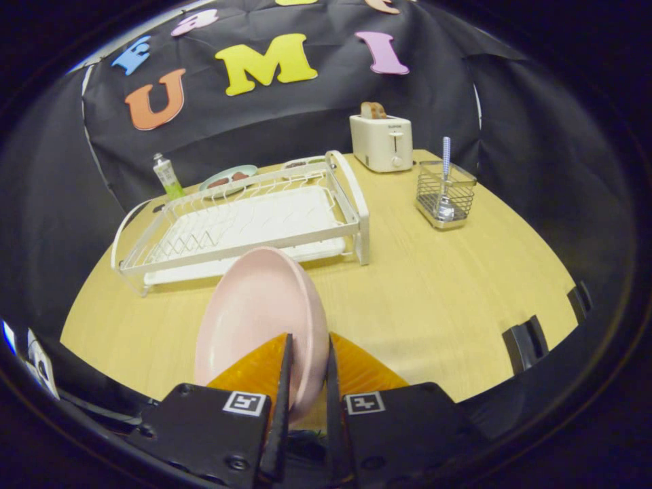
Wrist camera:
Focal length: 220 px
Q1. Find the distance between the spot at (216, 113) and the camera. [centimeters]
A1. roughly 60.0 centimeters

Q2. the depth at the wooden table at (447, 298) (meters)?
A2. roughly 0.230 meters

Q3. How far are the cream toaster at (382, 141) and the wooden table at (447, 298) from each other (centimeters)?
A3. roughly 43.3 centimeters

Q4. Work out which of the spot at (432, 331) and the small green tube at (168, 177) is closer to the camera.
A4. the spot at (432, 331)

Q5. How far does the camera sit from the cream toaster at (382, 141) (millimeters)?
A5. roughly 467 millimeters

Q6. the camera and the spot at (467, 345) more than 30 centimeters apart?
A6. no

